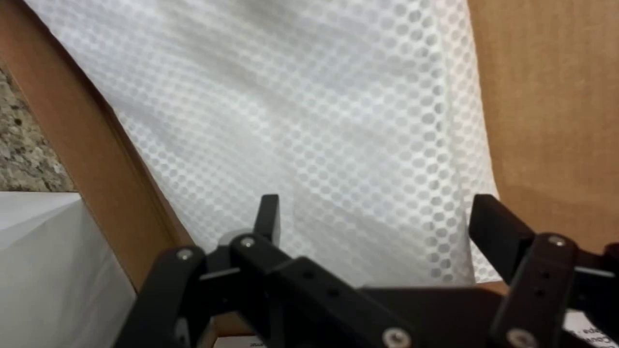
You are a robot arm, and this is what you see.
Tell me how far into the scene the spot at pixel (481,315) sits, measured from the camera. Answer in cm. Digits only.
8.6

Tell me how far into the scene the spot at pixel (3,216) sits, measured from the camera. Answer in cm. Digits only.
24.3

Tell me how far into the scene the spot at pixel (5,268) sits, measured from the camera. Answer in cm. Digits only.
19.7

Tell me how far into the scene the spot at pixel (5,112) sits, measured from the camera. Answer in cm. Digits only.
24.5

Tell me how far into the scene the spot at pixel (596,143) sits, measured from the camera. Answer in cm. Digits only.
17.6

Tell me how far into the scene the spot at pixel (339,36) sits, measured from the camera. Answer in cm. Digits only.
13.9

